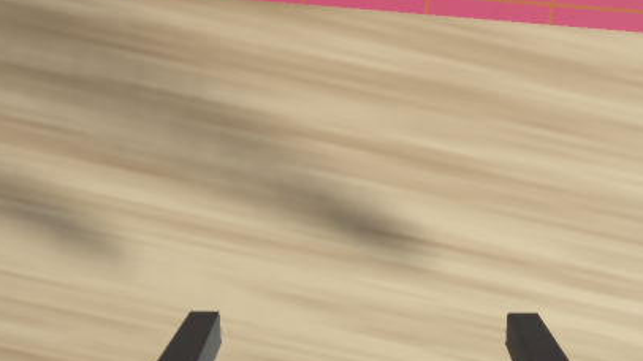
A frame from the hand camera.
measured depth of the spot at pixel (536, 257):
0.187 m
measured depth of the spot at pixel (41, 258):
0.197 m
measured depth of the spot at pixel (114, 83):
0.182 m
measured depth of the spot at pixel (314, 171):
0.185 m
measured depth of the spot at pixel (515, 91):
0.176 m
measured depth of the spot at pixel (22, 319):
0.203 m
